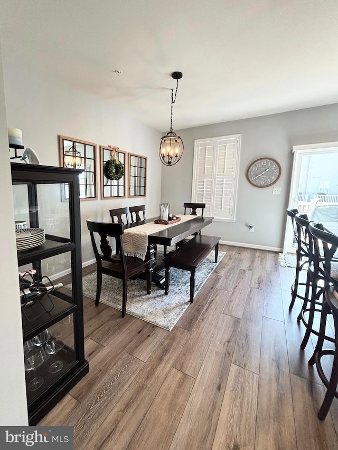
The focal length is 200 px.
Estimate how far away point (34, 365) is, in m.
1.226
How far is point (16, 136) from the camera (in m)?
1.101
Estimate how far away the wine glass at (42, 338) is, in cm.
131.0
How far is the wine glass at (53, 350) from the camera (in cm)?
135.3
